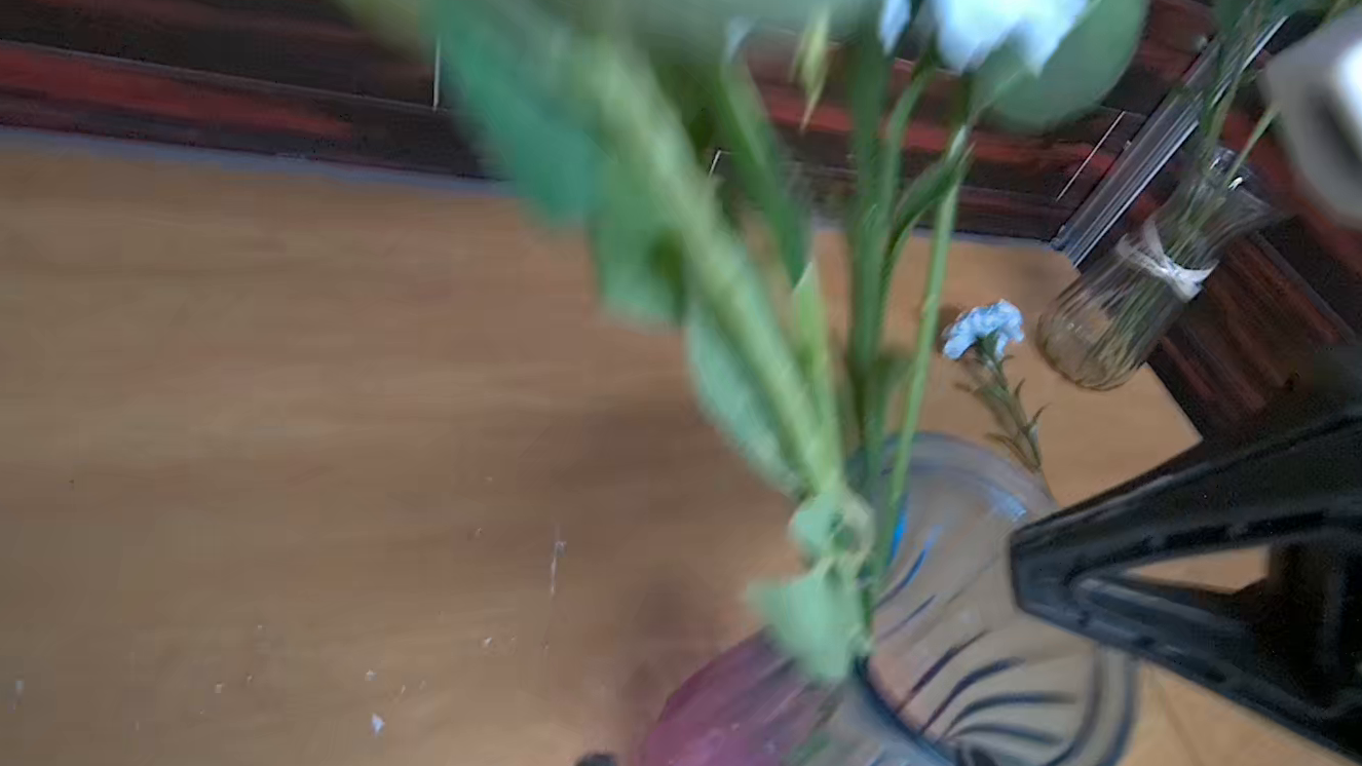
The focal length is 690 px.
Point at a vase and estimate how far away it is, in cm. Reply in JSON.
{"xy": [1099, 331], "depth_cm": 67.0}
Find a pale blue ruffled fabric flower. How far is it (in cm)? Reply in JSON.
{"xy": [996, 318], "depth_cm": 62.4}
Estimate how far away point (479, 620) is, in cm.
34.6
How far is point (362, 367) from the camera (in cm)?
40.4
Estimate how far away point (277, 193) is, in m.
0.456
